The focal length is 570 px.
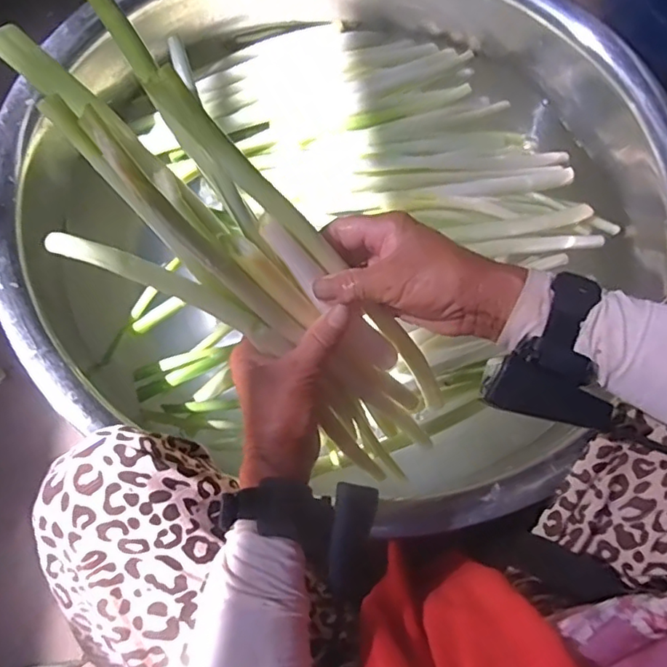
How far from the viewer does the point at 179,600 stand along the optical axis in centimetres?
34.0

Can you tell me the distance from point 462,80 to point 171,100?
592 mm

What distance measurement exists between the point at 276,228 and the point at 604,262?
0.51 meters

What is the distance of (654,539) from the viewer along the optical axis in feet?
1.32

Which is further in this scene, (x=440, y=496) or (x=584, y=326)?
(x=440, y=496)

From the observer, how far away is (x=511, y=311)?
35.6 cm

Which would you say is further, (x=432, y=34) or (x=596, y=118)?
(x=432, y=34)

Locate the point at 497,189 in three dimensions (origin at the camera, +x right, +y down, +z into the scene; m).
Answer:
(0.212, -0.186, 0.744)

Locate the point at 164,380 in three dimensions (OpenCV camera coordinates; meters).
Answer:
(-0.184, 0.052, 0.610)

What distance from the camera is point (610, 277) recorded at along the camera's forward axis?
720mm

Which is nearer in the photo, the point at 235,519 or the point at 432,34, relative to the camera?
the point at 235,519

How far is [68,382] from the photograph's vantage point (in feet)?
1.68

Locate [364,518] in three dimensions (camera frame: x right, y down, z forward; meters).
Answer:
(0.020, 0.126, 0.385)

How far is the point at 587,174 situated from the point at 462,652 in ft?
2.24

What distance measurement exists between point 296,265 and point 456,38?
25.52 inches

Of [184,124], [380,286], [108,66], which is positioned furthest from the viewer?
[108,66]

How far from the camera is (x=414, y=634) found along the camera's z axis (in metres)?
0.37

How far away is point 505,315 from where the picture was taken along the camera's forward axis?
1.174ft

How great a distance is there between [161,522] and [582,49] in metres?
0.75

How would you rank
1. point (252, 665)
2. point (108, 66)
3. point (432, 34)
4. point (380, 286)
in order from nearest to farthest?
point (252, 665)
point (380, 286)
point (108, 66)
point (432, 34)

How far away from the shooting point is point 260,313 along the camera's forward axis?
0.38 metres

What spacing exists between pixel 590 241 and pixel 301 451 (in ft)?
1.74

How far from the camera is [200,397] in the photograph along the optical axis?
0.61 meters
